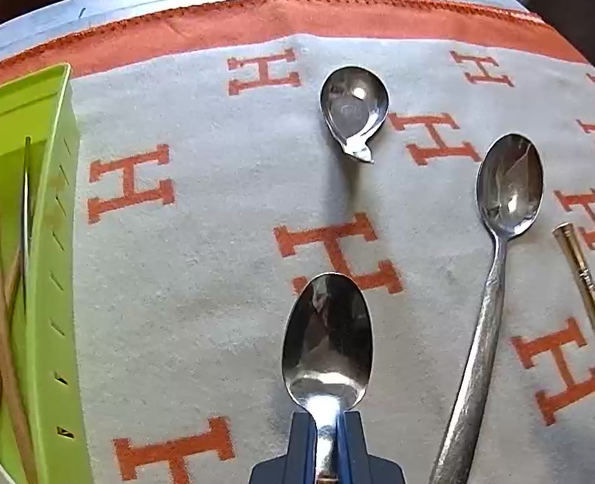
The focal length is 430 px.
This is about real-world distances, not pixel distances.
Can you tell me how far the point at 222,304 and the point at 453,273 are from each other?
0.349 ft

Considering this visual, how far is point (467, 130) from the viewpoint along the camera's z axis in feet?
0.831

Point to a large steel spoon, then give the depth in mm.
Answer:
(493,291), 185 mm

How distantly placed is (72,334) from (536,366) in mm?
207

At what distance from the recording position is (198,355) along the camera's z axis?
0.161m

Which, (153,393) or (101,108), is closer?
(153,393)

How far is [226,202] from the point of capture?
0.672 feet

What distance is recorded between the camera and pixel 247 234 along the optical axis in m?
0.195

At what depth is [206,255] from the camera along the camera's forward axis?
187mm

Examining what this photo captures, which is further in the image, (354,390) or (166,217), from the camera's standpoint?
(166,217)

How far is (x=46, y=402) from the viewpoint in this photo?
4.41 inches

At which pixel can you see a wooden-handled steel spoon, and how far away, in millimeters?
(326, 338), 125 millimeters

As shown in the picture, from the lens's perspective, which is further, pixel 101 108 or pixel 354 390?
pixel 101 108

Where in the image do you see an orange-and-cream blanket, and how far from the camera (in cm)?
[207,238], 19.3 cm

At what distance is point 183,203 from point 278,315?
0.075m

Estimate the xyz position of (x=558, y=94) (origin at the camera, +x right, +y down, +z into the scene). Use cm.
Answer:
(22.1, -13.9, 30.4)

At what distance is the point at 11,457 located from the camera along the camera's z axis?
12.7 centimetres

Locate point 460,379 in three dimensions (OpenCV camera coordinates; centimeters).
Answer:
(6.8, 5.6, 16.1)

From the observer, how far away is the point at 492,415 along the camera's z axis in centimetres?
15.3

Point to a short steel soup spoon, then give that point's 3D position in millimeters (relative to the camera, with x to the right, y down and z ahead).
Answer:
[355,109], at (33, -79, 243)

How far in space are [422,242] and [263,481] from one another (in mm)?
144

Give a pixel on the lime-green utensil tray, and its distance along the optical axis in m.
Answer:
[60, 238], 0.168 m
